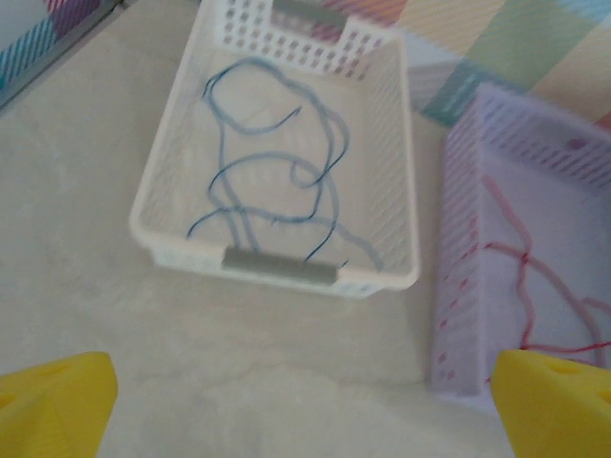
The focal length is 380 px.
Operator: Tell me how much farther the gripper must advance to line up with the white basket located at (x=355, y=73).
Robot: 0.417 meters.
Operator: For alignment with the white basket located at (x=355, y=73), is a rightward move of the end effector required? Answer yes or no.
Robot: Yes.
